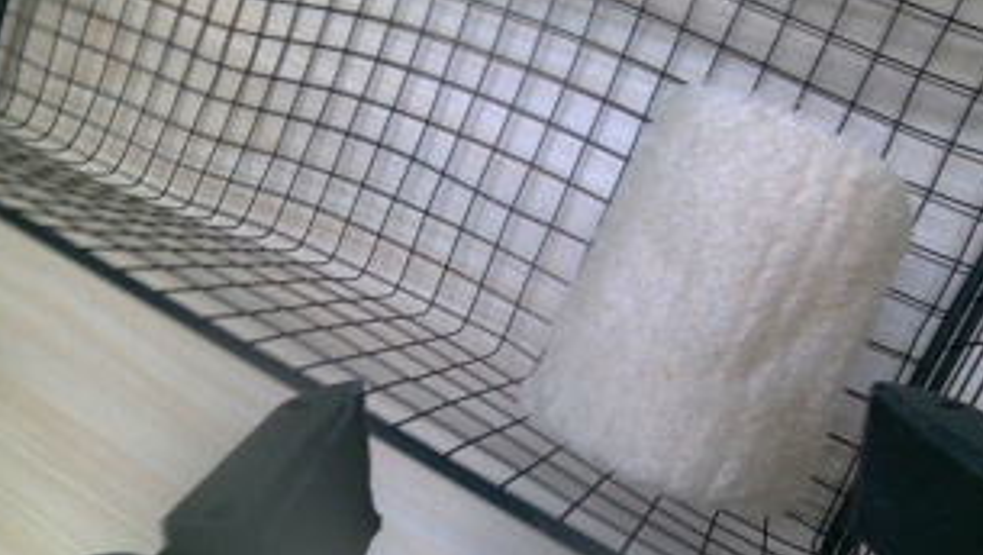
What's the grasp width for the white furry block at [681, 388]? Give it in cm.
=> 5.7 centimeters
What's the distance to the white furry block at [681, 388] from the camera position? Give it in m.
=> 0.133 meters
